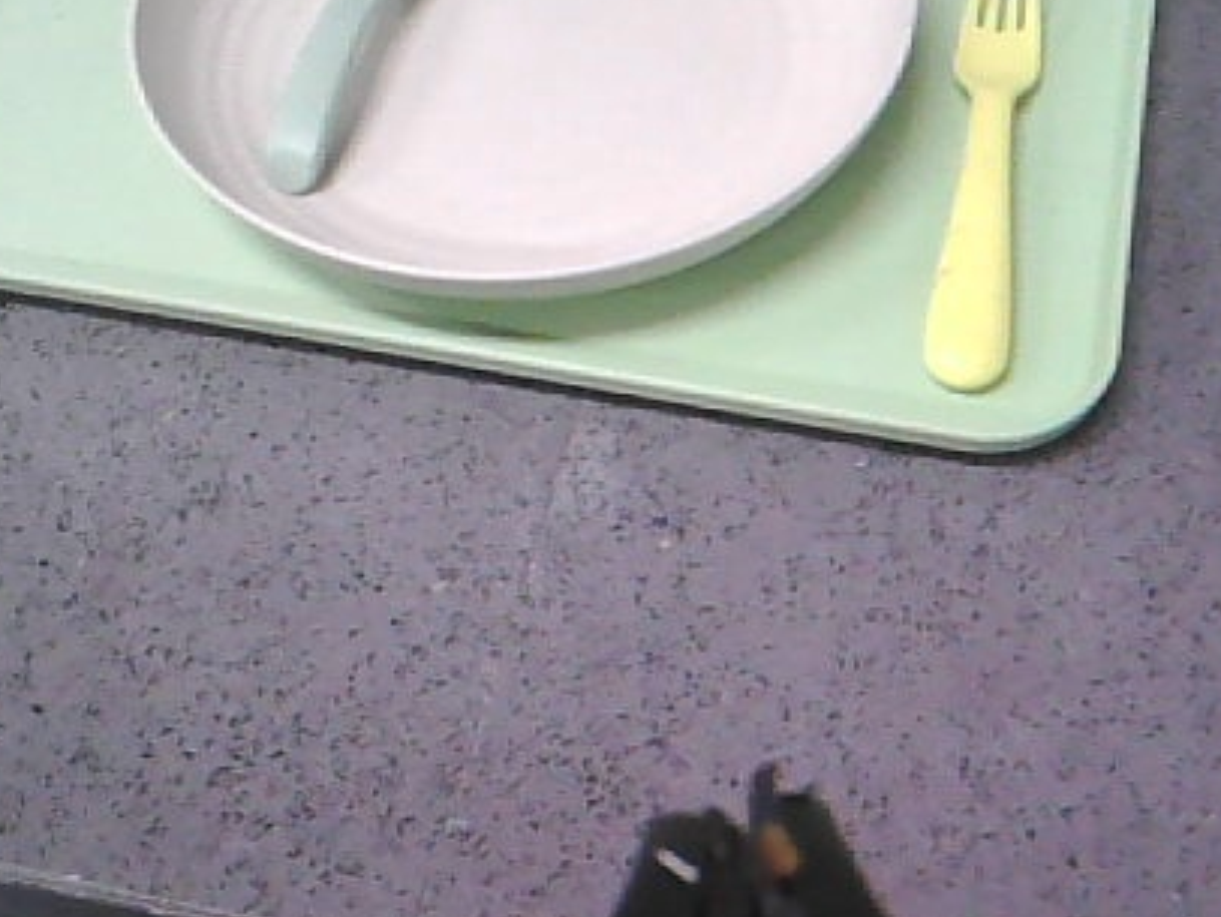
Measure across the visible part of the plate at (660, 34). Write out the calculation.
Actual size ≈ 21.3 cm
Edge pixels: (133, 64), (903, 64)
Apparent size = 903 − 133 = 770 px
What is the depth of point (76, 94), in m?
0.447
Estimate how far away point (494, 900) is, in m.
0.318
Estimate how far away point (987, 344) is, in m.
0.382
